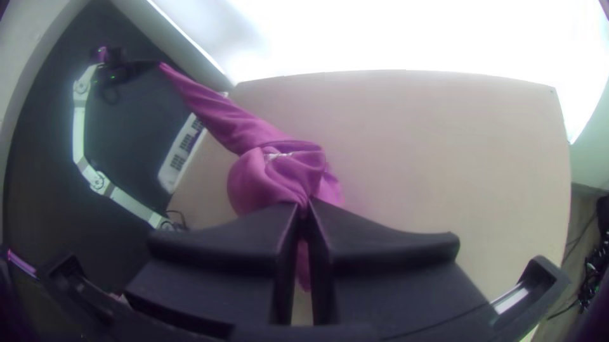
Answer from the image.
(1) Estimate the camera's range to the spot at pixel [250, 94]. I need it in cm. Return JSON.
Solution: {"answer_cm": 85.1}
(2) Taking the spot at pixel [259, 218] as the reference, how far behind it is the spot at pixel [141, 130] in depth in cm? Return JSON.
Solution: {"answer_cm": 112.8}
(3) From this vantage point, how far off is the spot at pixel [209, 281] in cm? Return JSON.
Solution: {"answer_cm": 3.4}
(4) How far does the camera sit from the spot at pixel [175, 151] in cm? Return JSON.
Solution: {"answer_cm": 113.6}
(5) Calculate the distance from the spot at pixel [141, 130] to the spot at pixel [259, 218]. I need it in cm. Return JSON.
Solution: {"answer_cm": 158.9}
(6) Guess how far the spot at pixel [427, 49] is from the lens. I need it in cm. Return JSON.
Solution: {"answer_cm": 52.9}
